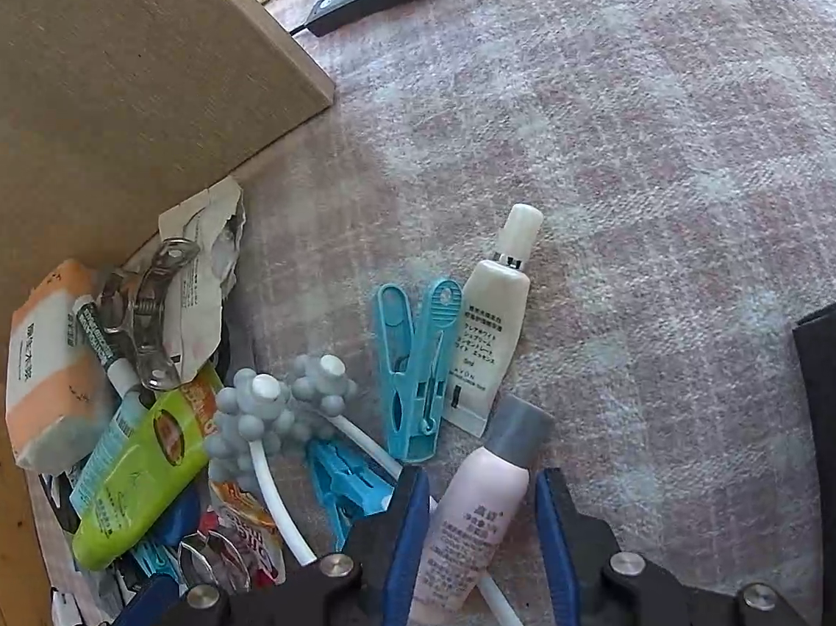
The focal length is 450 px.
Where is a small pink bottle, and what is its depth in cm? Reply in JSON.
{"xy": [481, 500], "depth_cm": 11.3}
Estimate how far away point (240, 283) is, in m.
0.172
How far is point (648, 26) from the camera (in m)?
0.121
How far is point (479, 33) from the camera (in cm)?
14.2
